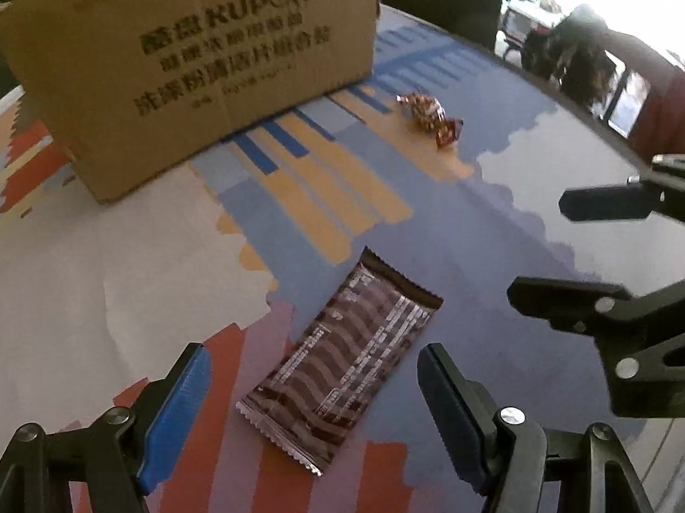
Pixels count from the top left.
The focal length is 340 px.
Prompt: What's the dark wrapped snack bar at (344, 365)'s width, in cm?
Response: 4.1 centimeters

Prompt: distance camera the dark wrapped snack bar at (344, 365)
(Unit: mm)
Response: 136 millimeters

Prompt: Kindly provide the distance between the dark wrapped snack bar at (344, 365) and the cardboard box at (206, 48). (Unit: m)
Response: 0.178 meters

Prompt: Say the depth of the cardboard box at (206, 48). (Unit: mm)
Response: 157 millimeters

